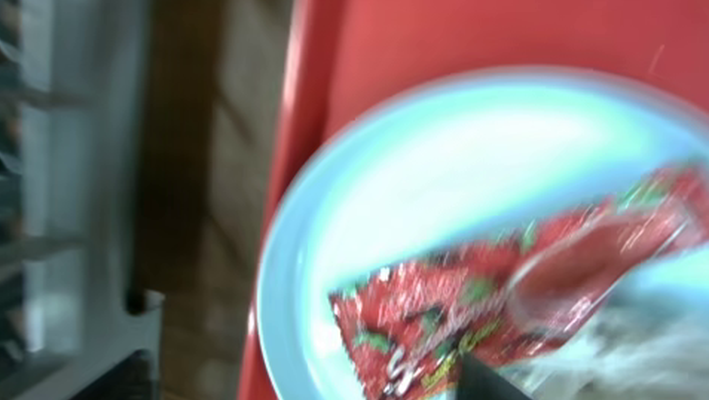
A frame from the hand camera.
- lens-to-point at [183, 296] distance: 23 cm.
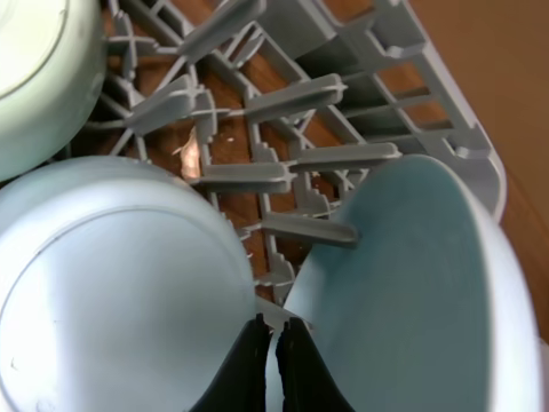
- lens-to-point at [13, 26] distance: 10 cm.
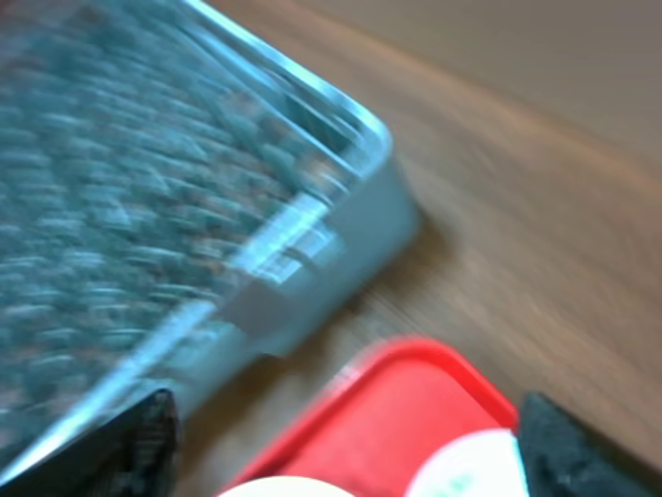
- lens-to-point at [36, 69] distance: 58 cm.
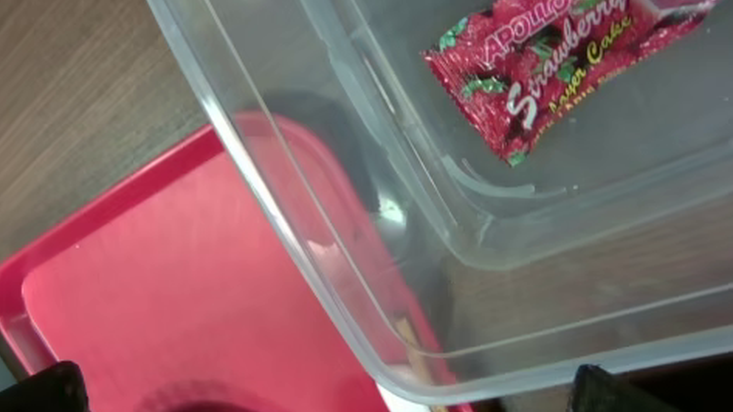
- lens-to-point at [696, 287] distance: 21 cm.
